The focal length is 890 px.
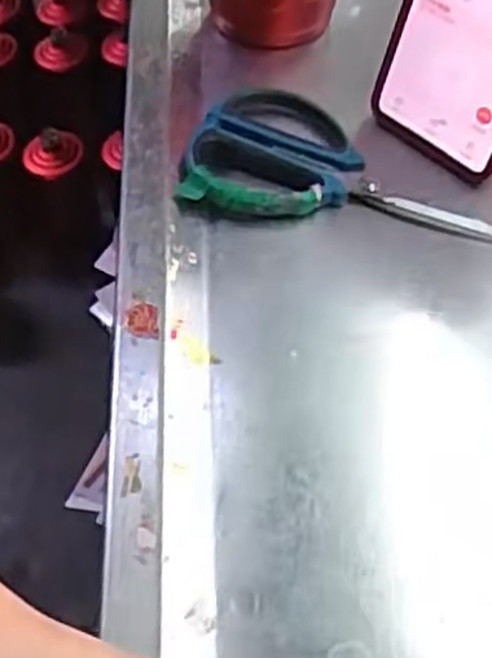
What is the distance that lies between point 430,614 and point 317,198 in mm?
211

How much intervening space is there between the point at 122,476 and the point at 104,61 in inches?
36.39

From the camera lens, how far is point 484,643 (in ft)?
1.125

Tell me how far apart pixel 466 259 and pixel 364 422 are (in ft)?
0.342

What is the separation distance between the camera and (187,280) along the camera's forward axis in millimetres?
435

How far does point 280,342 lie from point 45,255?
2.551ft

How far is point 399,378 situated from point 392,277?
0.189ft

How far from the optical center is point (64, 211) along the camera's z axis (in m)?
1.122

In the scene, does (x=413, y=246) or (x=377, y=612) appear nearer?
(x=377, y=612)

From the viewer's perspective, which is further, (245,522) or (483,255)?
(483,255)

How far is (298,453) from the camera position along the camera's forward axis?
1.256ft

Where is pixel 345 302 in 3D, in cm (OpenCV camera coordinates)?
(4.7, -1.3, 43.2)

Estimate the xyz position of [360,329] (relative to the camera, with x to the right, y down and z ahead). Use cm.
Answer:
(5.3, 0.0, 42.1)

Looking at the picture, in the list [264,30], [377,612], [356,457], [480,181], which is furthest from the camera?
[264,30]

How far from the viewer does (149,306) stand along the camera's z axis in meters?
0.417

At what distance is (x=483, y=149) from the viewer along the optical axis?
474 mm

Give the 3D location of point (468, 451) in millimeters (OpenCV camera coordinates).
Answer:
(93, 52, 386)

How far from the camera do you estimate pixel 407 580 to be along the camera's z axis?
1.163ft

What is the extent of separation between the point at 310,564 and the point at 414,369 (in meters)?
0.103

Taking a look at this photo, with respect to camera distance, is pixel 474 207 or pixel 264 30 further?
pixel 264 30

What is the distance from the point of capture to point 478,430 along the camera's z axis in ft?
1.283

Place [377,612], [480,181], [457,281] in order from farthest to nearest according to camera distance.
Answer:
[480,181], [457,281], [377,612]

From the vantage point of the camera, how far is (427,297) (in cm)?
42.7
